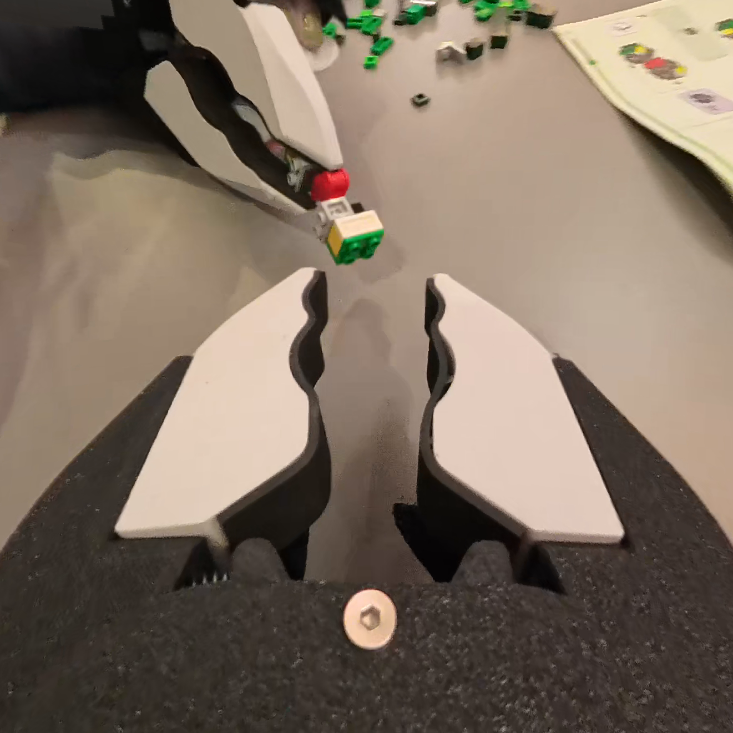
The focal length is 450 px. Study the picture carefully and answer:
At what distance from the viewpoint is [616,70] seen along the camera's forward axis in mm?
230

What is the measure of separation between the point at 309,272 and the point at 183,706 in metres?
0.093

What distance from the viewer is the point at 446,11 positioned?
0.896 feet

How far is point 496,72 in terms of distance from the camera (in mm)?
244

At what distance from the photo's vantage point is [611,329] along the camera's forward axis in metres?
0.177

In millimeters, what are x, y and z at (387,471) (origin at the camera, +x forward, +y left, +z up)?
(170, -8, -37)

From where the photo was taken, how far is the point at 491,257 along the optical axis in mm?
197

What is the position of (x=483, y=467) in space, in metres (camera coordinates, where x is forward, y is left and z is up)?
(0.073, -0.019, -0.015)

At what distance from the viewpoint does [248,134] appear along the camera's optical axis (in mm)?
169

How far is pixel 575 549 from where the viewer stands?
0.209 ft

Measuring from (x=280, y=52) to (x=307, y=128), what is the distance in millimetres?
24

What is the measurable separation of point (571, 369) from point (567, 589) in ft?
0.146

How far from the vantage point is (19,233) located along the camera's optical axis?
0.243 metres

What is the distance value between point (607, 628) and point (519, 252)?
6.70 inches

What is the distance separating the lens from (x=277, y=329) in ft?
0.332

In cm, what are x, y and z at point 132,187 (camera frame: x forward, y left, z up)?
(24.6, 13.3, 10.4)
